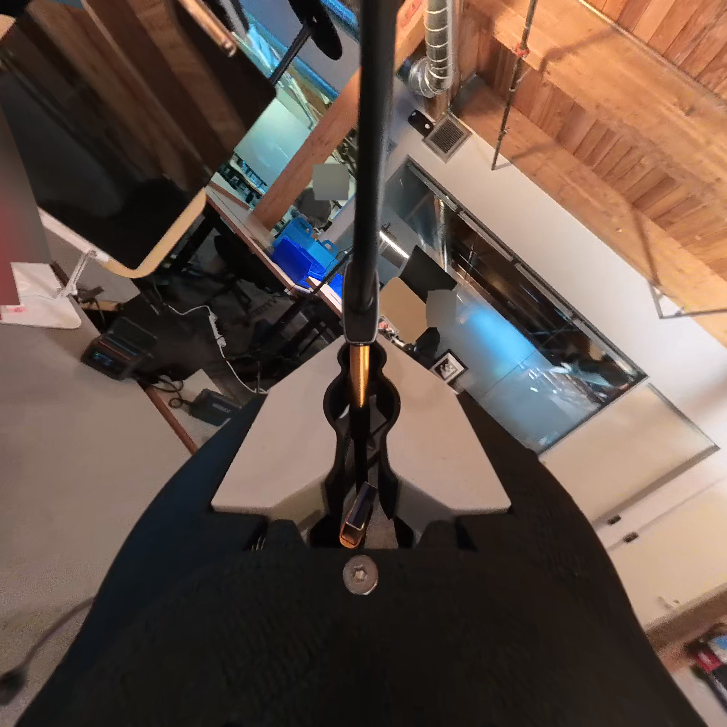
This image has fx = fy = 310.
Query: What's the camera depth reading for the surface at (618, 198)?
a: 312 cm
b: 501 cm
c: 195 cm
d: 803 cm
Result: a
Query: So how far is the surface at (618, 198) from the surface at (578, 437)?
a: 137 cm
b: 258 cm
c: 38 cm
d: 72 cm
Result: b
Query: Can you tell me whether the surface at (338, 345) or the surface at (23, 588) is closer to the camera?
a: the surface at (338, 345)
b: the surface at (23, 588)
Result: a
Query: How far is the surface at (387, 295) from me, looking through this camera?
a: 174 cm
b: 112 cm
Result: a
Query: Measure the surface at (699, 347) to the surface at (23, 588), straight line.
a: 887 cm
b: 471 cm
Result: b
